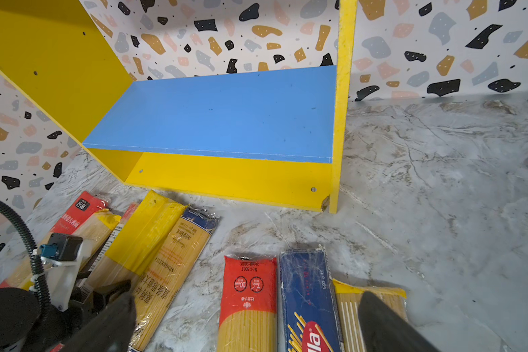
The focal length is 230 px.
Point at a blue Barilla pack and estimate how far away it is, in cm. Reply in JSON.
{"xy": [314, 339], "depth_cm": 27.2}
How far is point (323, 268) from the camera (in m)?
0.321
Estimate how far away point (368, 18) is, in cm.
43.6
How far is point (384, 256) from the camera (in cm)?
34.1
